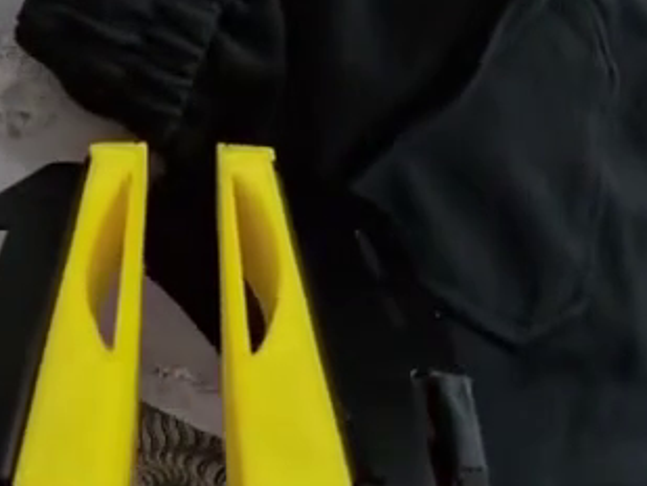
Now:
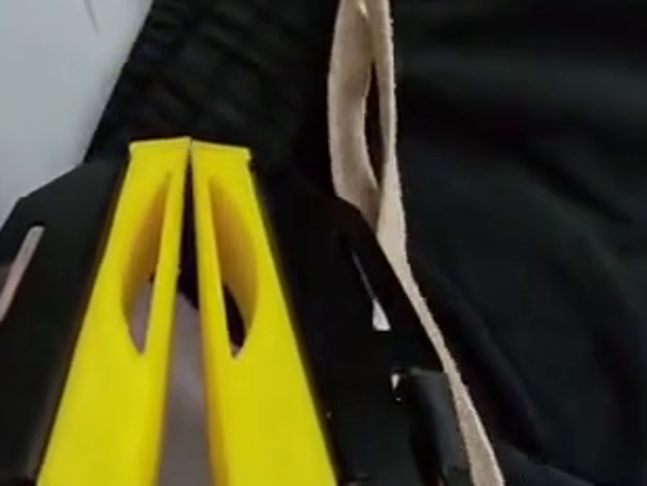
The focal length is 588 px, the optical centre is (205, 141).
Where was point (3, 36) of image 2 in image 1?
out of view
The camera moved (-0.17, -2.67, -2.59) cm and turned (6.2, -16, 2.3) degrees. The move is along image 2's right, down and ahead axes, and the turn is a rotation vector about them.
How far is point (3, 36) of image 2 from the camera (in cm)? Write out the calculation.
In image 1: out of view, so can't triangulate
Depth by eye: about 21.4 cm
